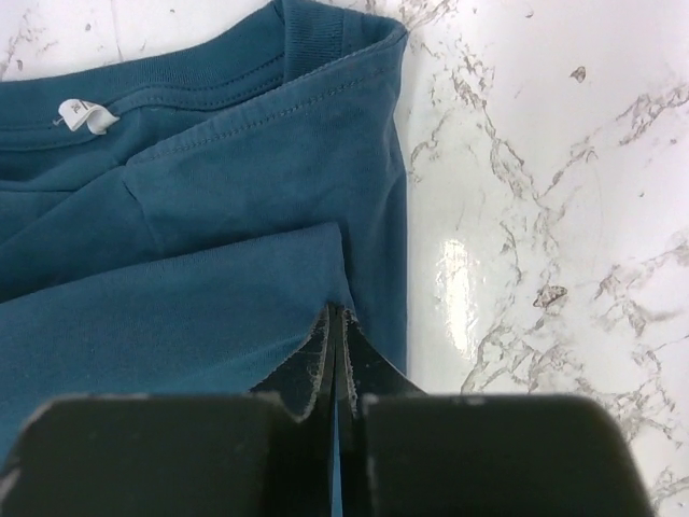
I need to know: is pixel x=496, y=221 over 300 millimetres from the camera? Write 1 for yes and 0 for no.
0

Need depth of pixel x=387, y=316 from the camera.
161 millimetres

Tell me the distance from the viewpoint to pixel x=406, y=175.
162 millimetres

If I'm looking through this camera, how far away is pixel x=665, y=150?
151 millimetres

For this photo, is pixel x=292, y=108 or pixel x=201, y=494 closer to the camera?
pixel x=201, y=494

